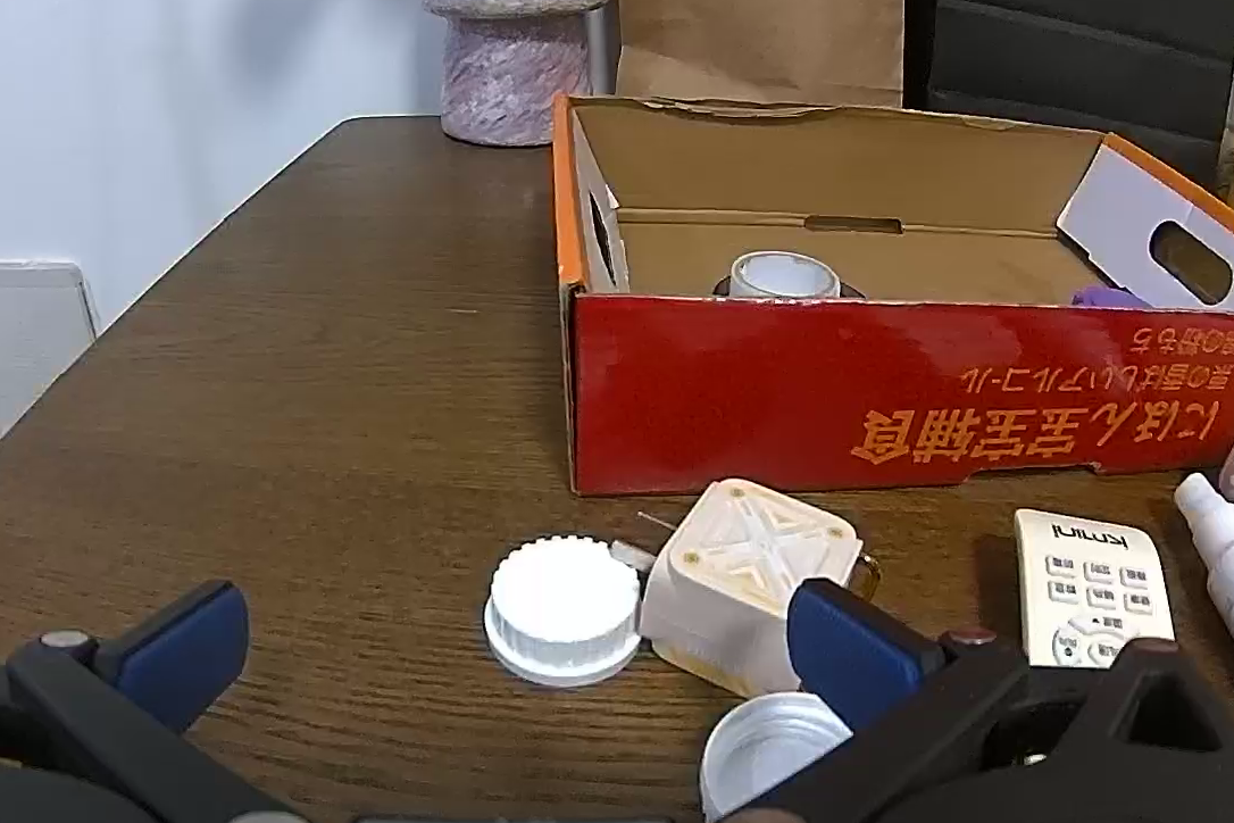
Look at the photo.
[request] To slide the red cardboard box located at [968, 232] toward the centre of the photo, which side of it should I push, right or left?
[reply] right
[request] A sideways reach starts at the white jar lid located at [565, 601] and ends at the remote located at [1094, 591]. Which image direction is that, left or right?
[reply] right
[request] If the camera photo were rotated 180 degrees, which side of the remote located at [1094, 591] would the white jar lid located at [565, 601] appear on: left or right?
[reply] right
